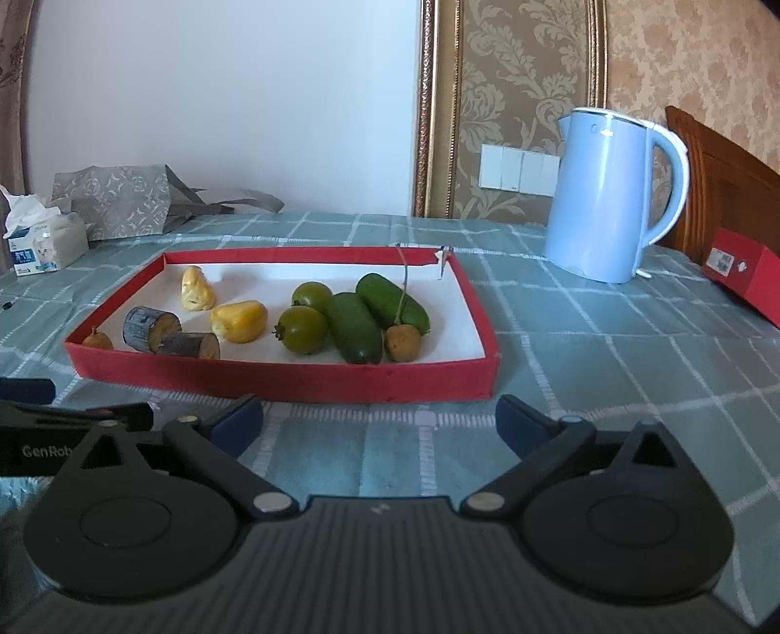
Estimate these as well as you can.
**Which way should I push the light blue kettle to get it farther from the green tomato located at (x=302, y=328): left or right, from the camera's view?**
right

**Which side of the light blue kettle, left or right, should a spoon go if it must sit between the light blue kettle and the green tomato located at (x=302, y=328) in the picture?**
left

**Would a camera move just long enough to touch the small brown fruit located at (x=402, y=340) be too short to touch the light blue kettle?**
yes

